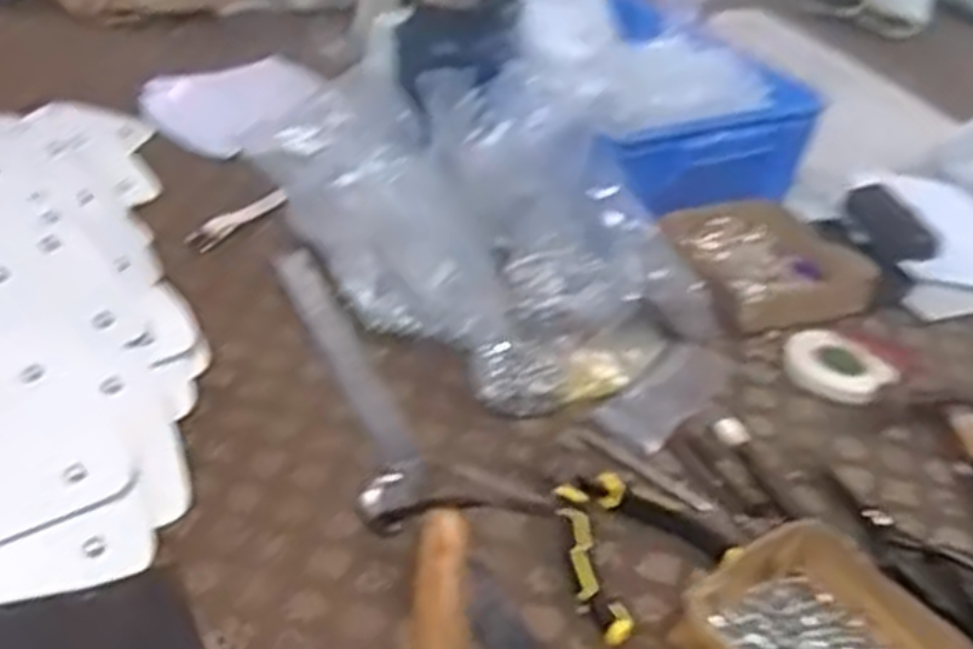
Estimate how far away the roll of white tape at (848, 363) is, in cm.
86.9
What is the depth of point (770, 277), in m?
0.951
